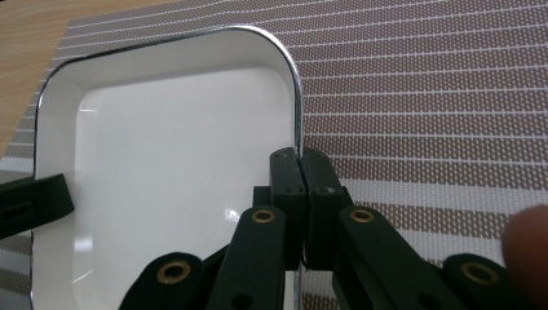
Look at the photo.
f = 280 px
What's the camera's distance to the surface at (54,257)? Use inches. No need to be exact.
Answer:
Around 6 inches.
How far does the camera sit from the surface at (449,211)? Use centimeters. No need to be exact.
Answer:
Around 12 centimeters.
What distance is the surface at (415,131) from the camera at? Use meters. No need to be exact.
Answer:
Around 0.14 meters.
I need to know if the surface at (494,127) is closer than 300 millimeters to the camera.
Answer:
Yes.
